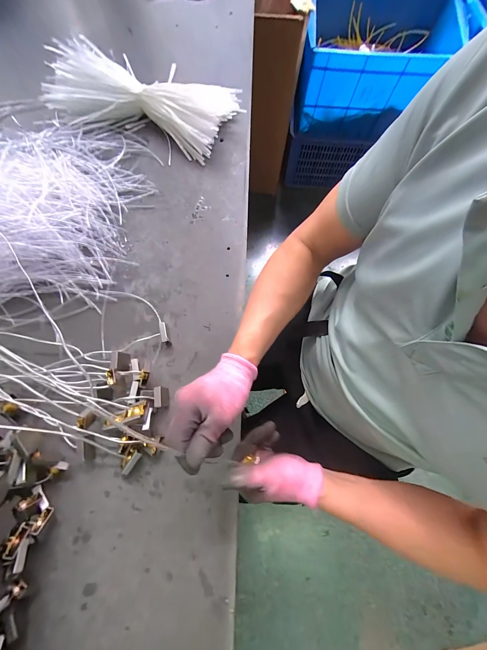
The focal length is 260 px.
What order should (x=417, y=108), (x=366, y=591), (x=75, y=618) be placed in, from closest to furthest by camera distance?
(x=417, y=108) → (x=75, y=618) → (x=366, y=591)

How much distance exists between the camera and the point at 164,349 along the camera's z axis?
473 millimetres

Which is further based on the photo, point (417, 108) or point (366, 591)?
point (366, 591)

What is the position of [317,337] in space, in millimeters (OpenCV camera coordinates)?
(112, 19, 390)

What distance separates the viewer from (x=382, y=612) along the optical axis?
96.4 cm

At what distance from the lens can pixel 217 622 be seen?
36.7cm

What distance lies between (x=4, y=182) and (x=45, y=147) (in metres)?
0.13

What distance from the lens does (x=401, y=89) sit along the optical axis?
3.270ft

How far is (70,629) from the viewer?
37.0 cm

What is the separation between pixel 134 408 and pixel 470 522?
1.483ft

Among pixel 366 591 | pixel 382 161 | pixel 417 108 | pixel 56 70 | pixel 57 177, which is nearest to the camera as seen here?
pixel 417 108

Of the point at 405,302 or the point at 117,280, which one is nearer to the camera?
the point at 405,302

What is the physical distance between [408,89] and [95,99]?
1.14 meters

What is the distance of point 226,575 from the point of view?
387mm

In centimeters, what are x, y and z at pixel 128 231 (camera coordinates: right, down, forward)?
(-24.0, -19.4, 53.6)

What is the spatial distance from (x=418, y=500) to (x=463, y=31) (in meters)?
1.45

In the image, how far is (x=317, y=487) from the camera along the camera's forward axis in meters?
0.31

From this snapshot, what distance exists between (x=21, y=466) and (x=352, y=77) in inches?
56.18

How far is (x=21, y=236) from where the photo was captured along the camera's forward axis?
1.513 feet

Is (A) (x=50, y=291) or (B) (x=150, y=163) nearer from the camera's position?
(A) (x=50, y=291)

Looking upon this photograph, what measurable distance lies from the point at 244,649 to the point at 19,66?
2115 mm

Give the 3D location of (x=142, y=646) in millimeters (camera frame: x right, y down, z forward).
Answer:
(-143, 453, 363)

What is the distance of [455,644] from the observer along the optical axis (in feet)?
3.08
